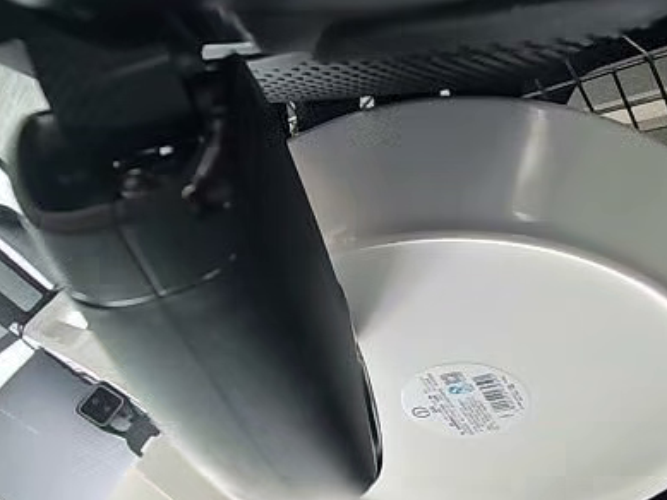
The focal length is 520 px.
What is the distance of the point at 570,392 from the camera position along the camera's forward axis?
139 mm

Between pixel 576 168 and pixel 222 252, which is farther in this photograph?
pixel 576 168

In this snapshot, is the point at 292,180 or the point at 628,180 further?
the point at 628,180

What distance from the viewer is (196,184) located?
0.187 feet

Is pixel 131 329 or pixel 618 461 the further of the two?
pixel 618 461

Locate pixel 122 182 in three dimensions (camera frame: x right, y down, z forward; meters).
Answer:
(-0.023, -0.007, 0.057)

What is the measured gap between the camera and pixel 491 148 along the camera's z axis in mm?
114

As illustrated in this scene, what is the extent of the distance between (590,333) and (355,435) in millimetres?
69

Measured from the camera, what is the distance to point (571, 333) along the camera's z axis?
123 mm

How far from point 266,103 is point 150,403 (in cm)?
4.6

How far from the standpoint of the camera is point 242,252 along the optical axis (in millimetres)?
62

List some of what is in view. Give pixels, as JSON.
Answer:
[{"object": "white plate", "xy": [552, 331]}]

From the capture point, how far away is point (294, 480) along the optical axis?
3.33 inches

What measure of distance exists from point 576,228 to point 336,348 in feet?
0.21

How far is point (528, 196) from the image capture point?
11.1 centimetres

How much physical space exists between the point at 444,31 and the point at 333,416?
57 mm

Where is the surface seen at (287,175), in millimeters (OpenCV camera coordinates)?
(-6, -10, 68)

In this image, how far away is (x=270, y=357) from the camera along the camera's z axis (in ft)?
0.23
